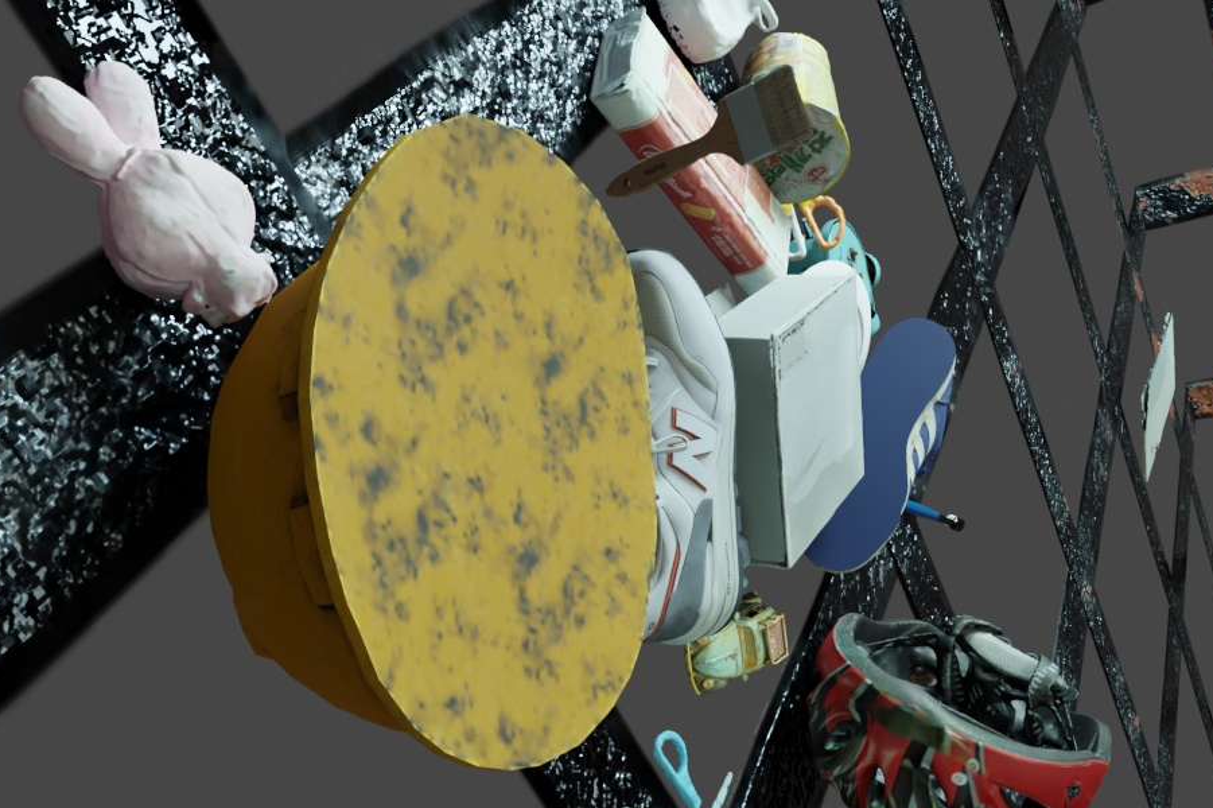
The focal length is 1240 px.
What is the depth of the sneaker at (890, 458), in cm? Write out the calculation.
Opposite edges: (927, 319), (845, 573)
Physical size across the line of sight ≈ 22.3 cm
Size in the image = sqrt((927 - 845)^2 + (573 - 319)^2) = 267 px
Distance from the camera = focal length * physical size / size in the image = 1240 * 22.3 / 267 = 103.6 cm
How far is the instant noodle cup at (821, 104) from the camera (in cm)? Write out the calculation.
Opposite edges: (772, 33), (813, 198)
Physical size across the line of sight ≈ 13.2 cm
Size in the image = sqrt((813 - 772)^2 + (198 - 33)^2) = 170 px
Distance from the camera = focal length * physical size / size in the image = 1240 * 13.2 / 170 = 96.3 cm
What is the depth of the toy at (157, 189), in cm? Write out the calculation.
Opposite edges: (87, 73), (236, 321)
Physical size across the line of sight ≈ 11.2 cm
Size in the image = sqrt((236 - 87)^2 + (321 - 73)^2) = 289 px
Distance from the camera = focal length * physical size / size in the image = 1240 * 11.2 / 289 = 48.1 cm
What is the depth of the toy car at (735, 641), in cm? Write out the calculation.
Opposite edges: (686, 666), (786, 620)
Physical size across the line of sight ≈ 7.3 cm
Size in the image = sqrt((786 - 686)^2 + (666 - 620)^2) = 110 px
Distance from the camera = focal length * physical size / size in the image = 1240 * 7.3 / 110 = 82.3 cm
